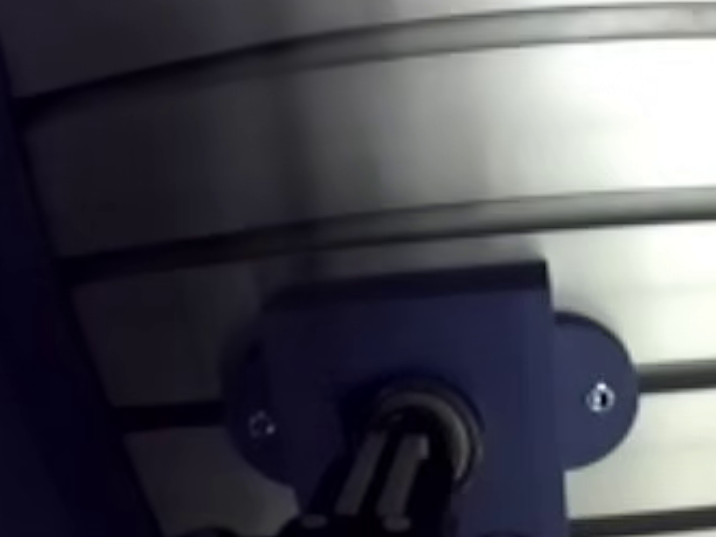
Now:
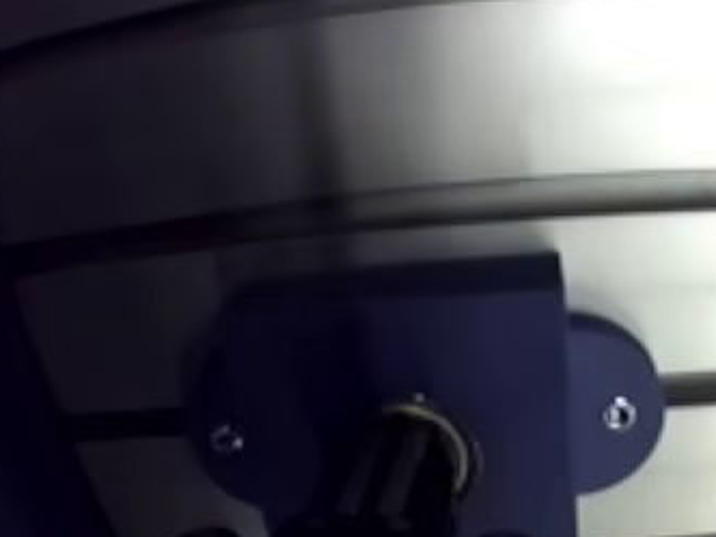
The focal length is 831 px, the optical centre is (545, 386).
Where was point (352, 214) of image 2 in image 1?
[373, 230]
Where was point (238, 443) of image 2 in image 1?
[271, 428]
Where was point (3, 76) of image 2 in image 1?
[63, 109]
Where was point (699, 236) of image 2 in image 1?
[666, 245]
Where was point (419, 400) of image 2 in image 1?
[426, 389]
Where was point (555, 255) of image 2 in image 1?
[542, 263]
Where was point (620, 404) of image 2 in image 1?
[600, 389]
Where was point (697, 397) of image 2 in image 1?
[667, 385]
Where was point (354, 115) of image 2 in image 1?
[374, 146]
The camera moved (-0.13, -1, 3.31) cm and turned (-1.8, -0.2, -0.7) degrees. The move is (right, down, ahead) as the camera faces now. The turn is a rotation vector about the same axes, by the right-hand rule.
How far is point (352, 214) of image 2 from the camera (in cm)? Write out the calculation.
Match in image 1: (373, 230)
Lens distortion: too large to triangulate
Depth: about 18.3 cm
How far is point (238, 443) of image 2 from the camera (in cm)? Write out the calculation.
Match in image 1: (271, 428)
Lens distortion: too large to triangulate
Depth: about 19.5 cm
